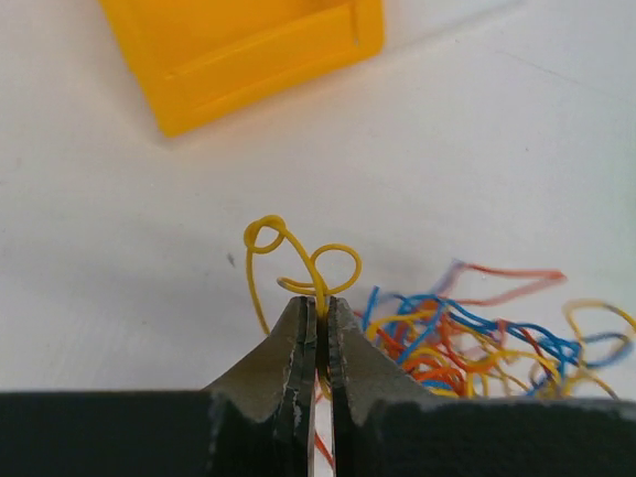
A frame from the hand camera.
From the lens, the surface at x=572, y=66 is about 296 mm away.
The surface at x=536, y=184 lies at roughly 274 mm from the camera.
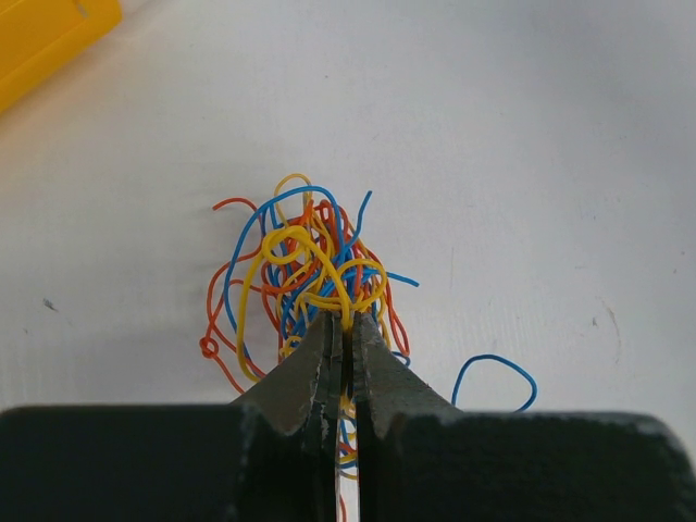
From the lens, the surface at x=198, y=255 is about 223 mm away.
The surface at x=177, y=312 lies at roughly 216 mm from the camera.
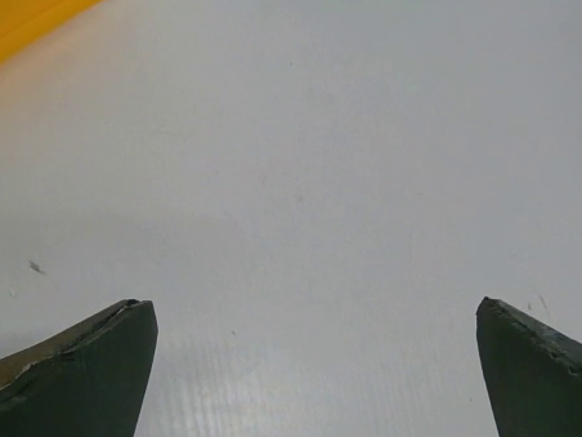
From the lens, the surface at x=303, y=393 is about 265 mm away.
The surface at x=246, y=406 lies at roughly 250 mm from the camera.
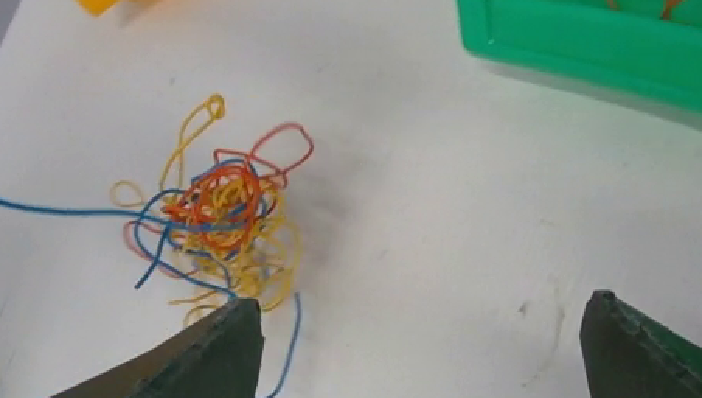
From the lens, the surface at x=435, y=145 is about 318 mm away.
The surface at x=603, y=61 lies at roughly 237 mm from the camera.
